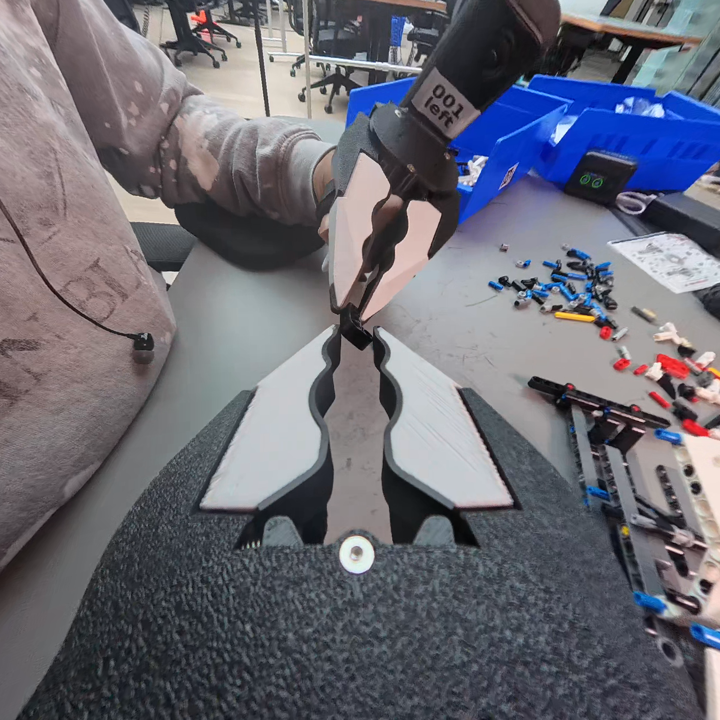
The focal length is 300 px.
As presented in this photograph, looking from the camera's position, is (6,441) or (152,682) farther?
(6,441)

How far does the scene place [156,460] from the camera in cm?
19.6

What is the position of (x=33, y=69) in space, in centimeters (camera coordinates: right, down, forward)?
(-19.1, -17.0, 17.7)

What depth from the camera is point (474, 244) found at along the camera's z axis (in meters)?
0.383

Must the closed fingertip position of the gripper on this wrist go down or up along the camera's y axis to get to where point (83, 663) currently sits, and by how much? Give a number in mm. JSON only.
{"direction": "down", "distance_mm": 58}

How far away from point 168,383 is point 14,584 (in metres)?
0.126

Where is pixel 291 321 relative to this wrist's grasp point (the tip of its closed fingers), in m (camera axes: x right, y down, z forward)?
(-0.063, -0.021, 0.125)

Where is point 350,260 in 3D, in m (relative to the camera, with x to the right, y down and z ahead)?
(-0.005, -0.053, 0.161)

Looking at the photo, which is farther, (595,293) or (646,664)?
(595,293)

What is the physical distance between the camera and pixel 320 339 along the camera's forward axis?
0.121 metres

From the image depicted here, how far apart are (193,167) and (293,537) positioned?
37.8 centimetres

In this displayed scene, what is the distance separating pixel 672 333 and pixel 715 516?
267mm

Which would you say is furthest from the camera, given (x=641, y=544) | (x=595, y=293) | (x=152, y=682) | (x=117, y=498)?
(x=595, y=293)

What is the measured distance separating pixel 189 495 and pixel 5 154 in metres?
0.207

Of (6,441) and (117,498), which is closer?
(6,441)

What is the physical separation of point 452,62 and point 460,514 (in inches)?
9.01

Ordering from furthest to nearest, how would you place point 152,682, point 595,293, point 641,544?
point 595,293 > point 641,544 > point 152,682

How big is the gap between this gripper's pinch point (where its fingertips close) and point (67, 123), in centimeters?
23.8

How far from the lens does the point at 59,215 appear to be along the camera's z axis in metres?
0.172

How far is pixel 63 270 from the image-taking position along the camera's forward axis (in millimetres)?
173

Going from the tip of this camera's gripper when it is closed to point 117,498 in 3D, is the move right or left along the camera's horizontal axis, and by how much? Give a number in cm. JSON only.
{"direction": "left", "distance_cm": 14.5}

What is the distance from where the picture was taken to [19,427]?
153 millimetres

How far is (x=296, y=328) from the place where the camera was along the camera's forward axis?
27.4 centimetres

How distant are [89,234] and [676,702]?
0.286 m

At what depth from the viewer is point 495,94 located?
0.577 feet

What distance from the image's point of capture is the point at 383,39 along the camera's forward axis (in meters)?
2.364

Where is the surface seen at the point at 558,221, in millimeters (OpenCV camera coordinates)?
(290, -203, 441)
